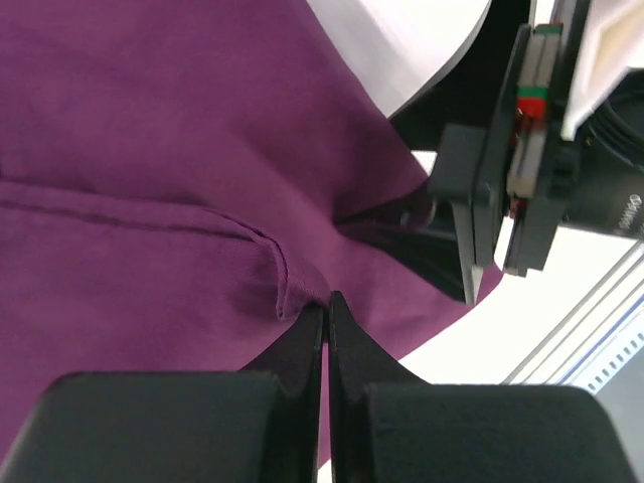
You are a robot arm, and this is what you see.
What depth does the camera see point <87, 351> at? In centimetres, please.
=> I'd estimate 19.3 cm.
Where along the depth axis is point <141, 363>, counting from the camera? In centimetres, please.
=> It's 19.8 cm away.
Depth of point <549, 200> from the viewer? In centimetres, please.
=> Point <549, 200> sits about 11.0 cm away.
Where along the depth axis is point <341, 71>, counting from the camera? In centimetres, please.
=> 19.9 cm or so.
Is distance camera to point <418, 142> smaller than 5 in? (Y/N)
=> N
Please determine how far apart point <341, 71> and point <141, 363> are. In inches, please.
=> Roughly 7.1 in.
